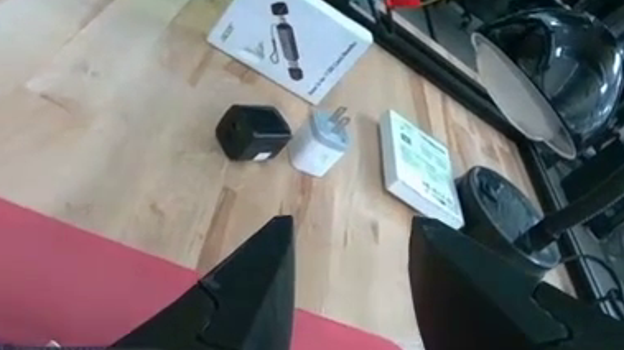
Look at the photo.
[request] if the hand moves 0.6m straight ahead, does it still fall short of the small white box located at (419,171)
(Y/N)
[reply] N
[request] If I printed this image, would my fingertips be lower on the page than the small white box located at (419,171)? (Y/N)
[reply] Y
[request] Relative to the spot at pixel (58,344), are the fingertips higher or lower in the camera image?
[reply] higher
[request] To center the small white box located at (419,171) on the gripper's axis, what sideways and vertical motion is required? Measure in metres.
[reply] 0.086 right; 0.137 down
